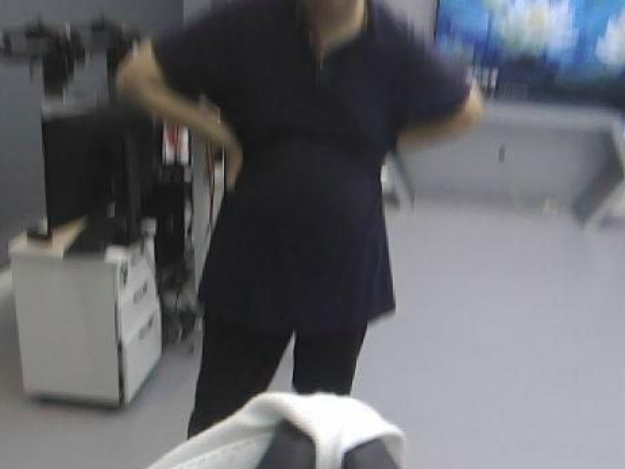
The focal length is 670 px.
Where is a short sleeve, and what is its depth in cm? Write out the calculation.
Pixel: (195, 53)
Opposite edges: (153, 49), (233, 55)
Span in pixels = √((233 - 153)² + (55 - 49)²) = 80 px
Real span ≈ 13.5 cm
Depth = focal length × real span / span in pixels = 670 × 13.5 / 80 = 113.1 cm
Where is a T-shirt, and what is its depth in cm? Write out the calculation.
Pixel: (297, 260)
Opposite edges: (311, 45), (311, 330)
Span in pixels = 330 - 45 = 285 px
Real span ≈ 48.6 cm
Depth = focal length × real span / span in pixels = 670 × 48.6 / 285 = 114.3 cm
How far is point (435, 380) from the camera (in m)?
2.363
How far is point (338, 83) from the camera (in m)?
1.059
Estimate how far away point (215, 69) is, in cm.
106.8
